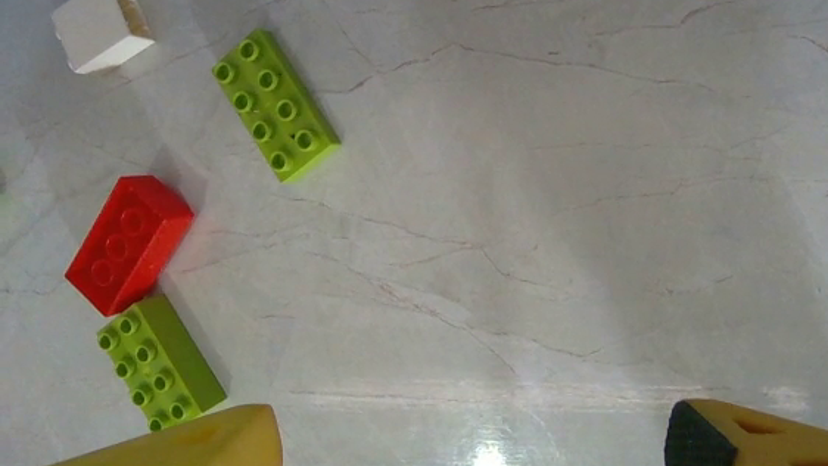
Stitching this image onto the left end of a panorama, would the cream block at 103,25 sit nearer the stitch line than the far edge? No.
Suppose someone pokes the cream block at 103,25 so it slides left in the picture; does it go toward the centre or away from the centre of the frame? Away from the centre.
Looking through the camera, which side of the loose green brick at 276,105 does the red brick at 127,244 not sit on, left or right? Right.
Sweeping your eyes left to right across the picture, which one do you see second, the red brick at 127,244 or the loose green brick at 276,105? The loose green brick.
